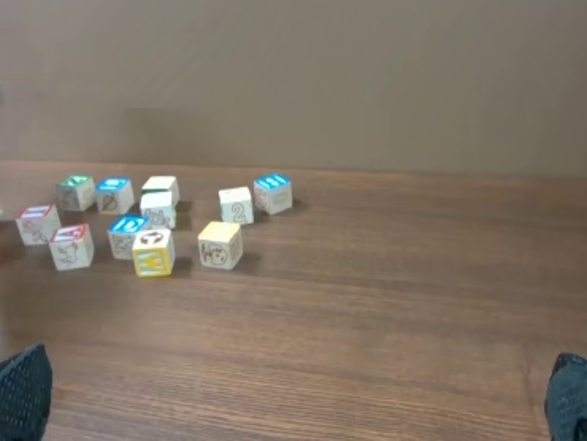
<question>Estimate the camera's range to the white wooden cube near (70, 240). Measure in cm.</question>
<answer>Around 45.9cm.</answer>
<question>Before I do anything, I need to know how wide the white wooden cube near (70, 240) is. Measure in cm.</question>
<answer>Around 3.6cm.</answer>
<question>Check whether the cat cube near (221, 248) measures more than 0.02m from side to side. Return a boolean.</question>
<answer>True</answer>
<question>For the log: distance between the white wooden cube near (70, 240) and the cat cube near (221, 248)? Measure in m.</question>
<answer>Around 0.138m.</answer>
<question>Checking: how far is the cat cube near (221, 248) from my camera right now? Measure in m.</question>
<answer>Around 0.448m.</answer>
